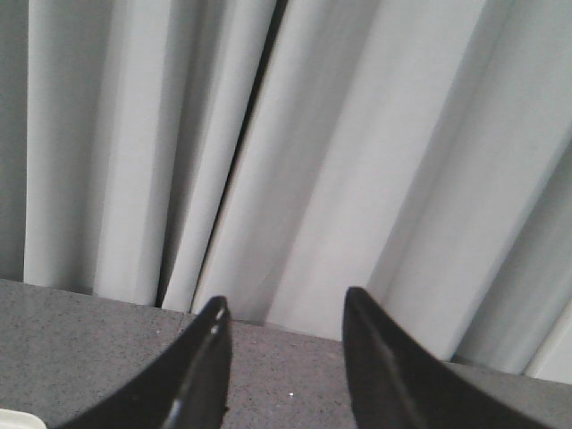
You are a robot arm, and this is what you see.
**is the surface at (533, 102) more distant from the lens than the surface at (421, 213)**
No.

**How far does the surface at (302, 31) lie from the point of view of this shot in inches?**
Roughly 18.9 inches.

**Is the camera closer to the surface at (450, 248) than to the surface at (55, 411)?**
No.

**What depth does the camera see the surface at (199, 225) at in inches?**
Roughly 22.9 inches.

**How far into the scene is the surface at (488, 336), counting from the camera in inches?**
Roughly 27.4 inches.

